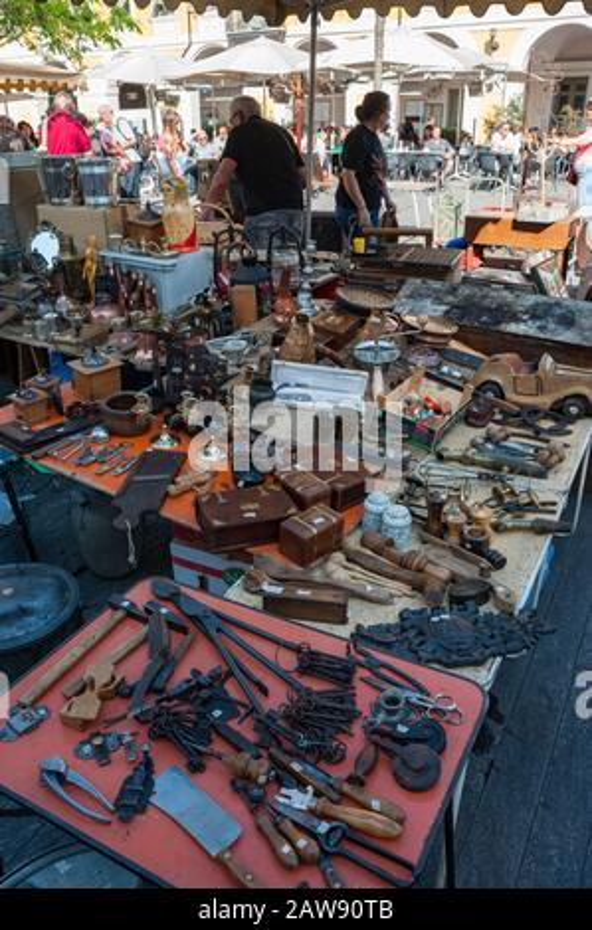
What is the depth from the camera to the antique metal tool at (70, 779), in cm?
138.0
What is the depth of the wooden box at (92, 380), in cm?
315.8
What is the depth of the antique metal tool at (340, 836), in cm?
127.7
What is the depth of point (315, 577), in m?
2.018
